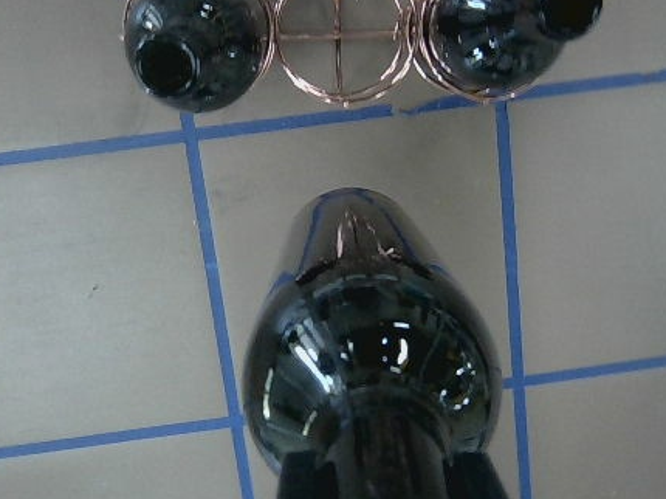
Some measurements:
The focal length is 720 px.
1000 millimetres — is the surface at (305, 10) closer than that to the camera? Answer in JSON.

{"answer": true}

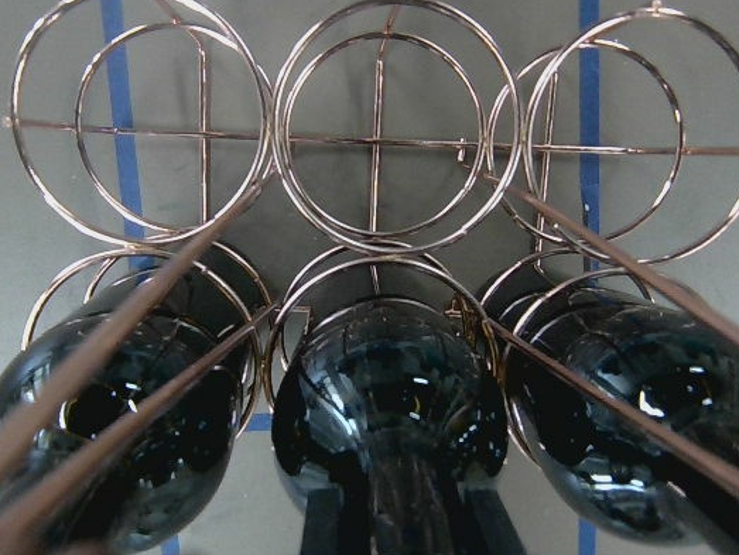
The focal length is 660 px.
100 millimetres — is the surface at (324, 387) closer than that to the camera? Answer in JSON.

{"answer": false}

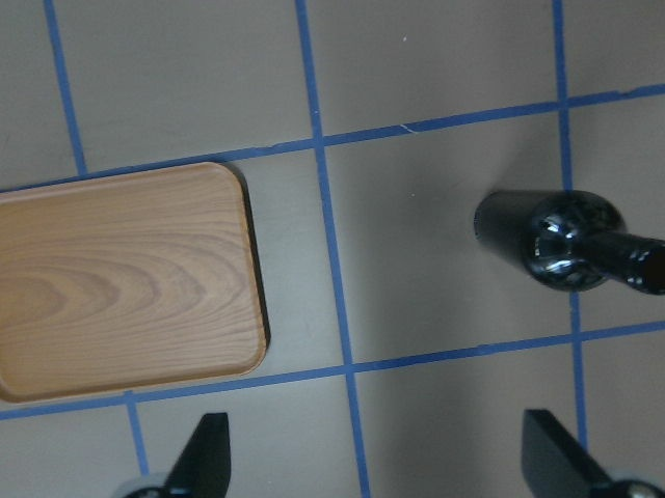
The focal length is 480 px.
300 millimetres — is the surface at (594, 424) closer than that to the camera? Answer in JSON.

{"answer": false}

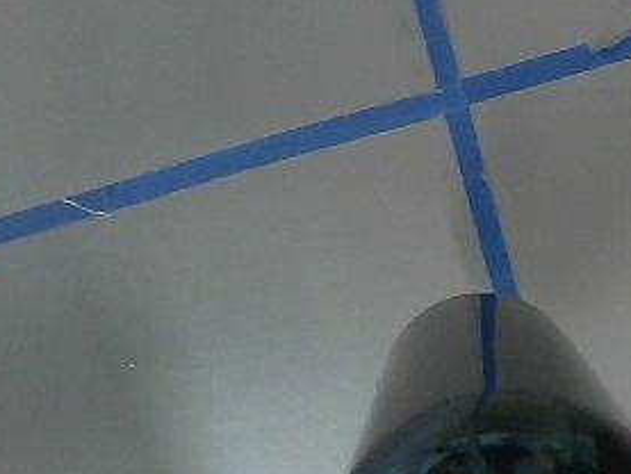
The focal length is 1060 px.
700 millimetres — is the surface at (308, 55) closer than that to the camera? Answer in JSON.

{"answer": true}

